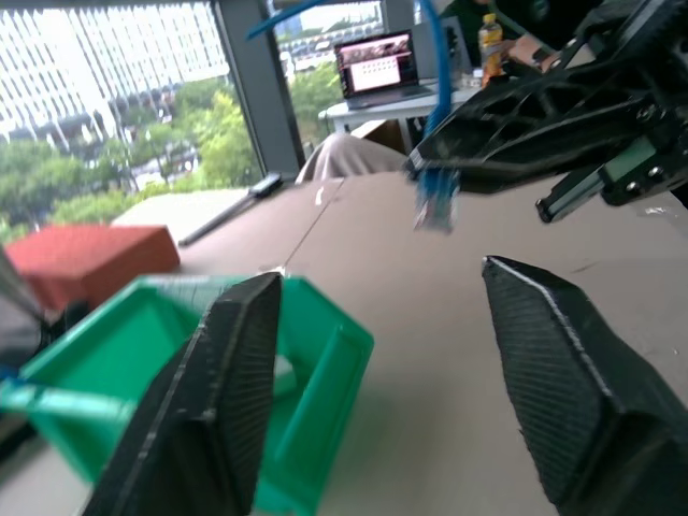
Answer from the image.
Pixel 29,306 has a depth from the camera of 0.386 m.
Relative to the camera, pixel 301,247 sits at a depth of 0.493 m.
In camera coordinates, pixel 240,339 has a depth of 0.069 m.
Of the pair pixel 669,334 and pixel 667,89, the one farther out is pixel 669,334.
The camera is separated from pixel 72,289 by 0.404 m.
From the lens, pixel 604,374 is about 0.060 m away.
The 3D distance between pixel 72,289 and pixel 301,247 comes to 0.234 m.
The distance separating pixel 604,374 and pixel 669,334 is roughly 0.258 m.
